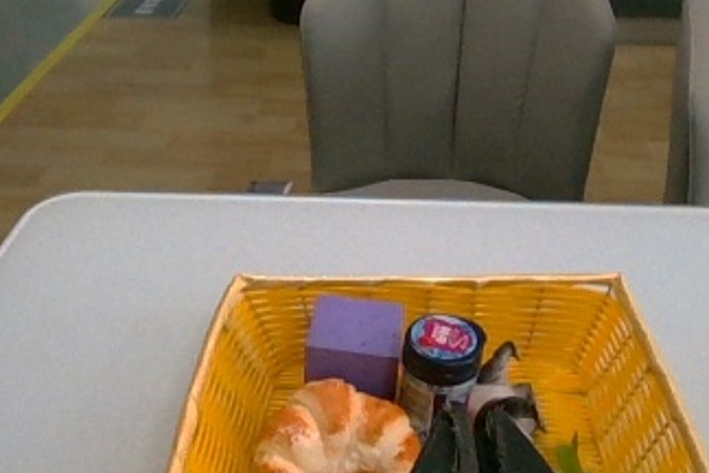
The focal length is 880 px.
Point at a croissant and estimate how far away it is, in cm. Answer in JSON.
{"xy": [338, 434], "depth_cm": 50.4}
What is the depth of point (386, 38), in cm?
120.7
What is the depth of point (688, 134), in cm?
106.5
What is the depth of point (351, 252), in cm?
76.6
